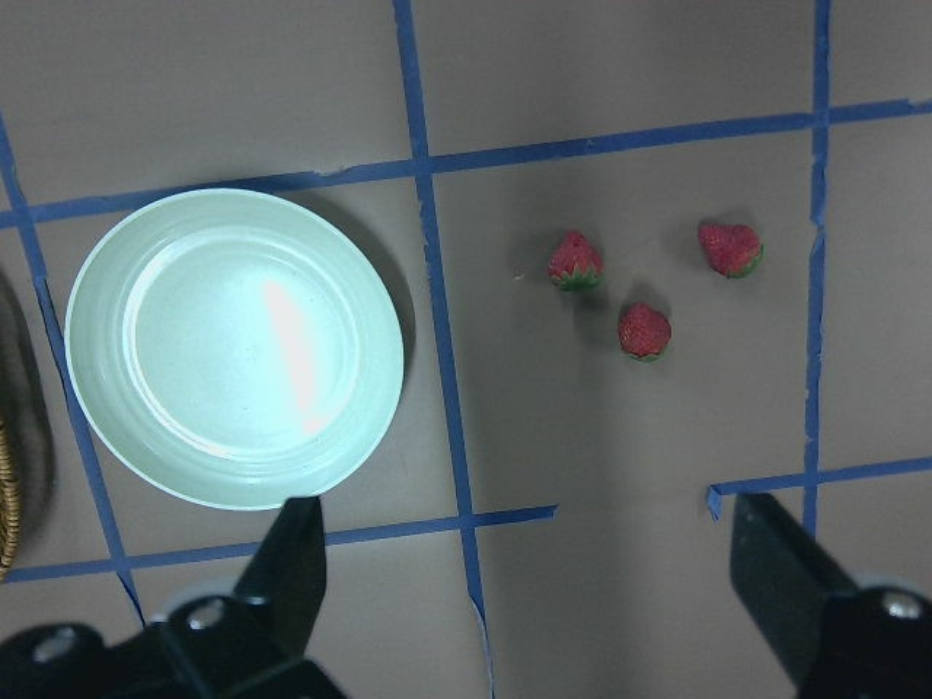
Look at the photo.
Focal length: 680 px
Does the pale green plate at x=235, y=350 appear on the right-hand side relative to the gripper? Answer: No
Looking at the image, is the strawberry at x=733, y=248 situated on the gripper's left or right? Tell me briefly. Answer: Right, that's it.
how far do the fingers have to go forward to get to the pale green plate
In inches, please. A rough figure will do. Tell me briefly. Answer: Still 10 inches.
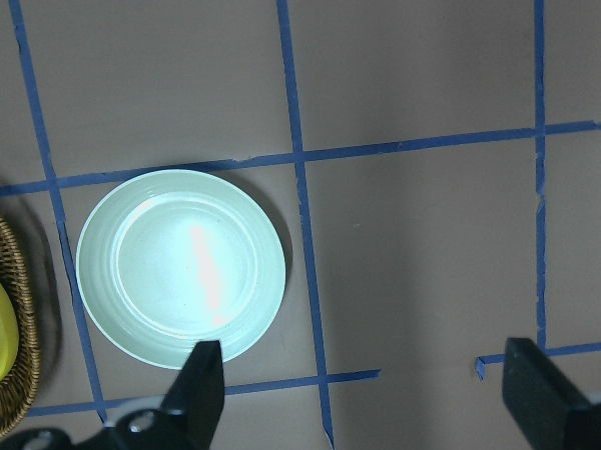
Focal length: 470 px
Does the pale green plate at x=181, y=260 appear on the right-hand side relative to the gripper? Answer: No
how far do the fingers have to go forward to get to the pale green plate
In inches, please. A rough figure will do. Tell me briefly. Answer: Still 12 inches.
